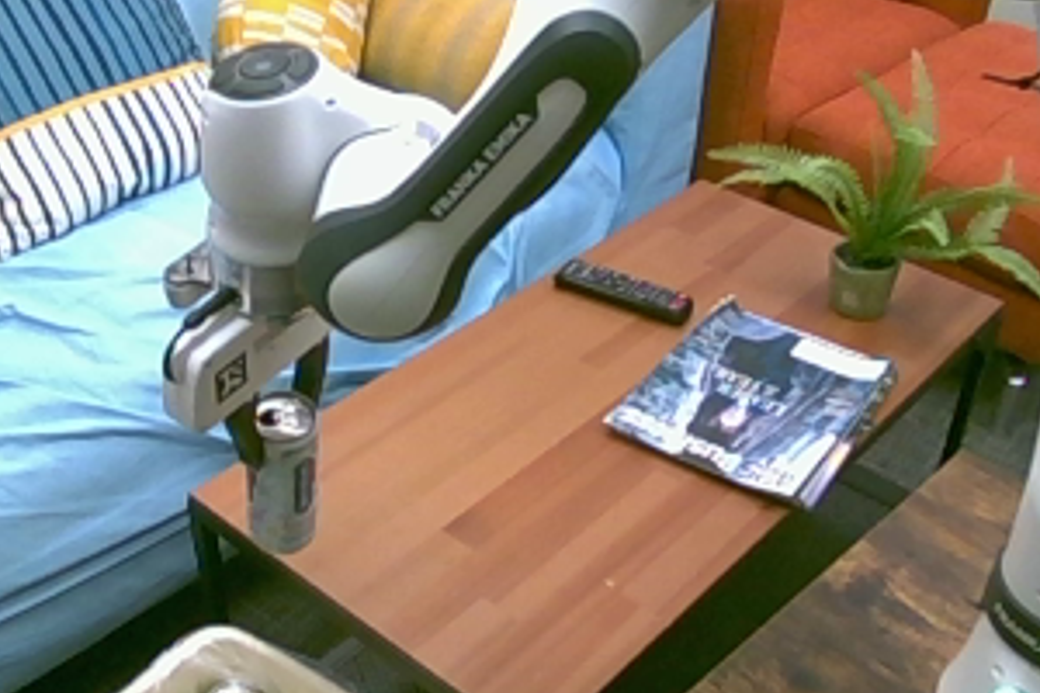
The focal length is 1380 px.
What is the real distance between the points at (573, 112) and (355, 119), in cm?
16.8
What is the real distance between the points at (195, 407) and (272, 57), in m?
0.245
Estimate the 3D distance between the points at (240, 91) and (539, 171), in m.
0.199
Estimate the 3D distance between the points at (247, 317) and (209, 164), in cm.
12.2
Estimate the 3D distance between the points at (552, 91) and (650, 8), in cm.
6.9
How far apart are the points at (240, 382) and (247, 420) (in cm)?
5.6
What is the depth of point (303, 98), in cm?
84.6
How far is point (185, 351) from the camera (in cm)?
92.6
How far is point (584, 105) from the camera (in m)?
0.759
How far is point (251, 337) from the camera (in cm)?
96.0
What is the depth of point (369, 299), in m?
0.817
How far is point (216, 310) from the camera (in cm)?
93.3
